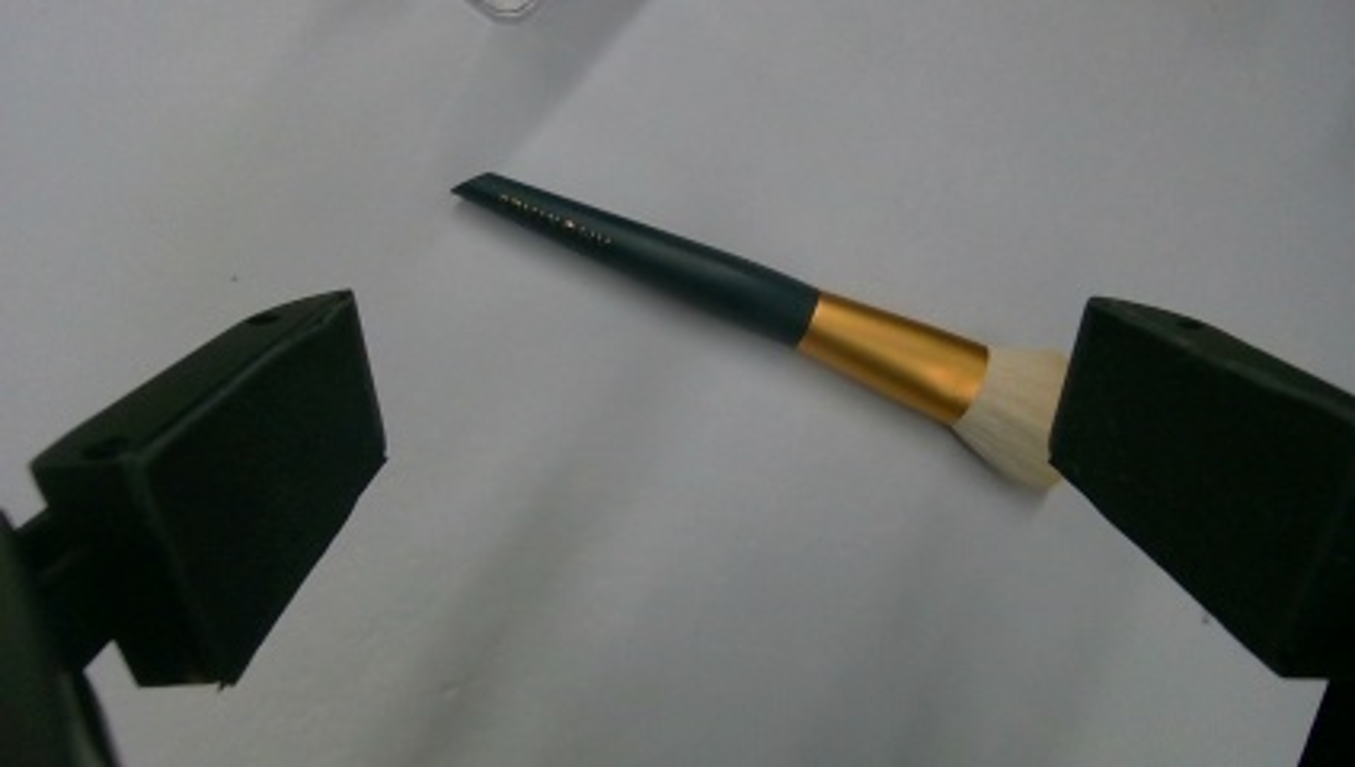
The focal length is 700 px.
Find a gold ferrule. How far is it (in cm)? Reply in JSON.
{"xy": [925, 365], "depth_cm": 17.6}
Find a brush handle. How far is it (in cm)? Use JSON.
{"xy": [704, 276], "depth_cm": 17.7}
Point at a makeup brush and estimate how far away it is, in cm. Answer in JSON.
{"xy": [985, 388], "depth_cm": 17.4}
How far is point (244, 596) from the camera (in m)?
0.065
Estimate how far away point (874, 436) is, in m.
0.185
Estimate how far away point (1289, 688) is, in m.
0.182
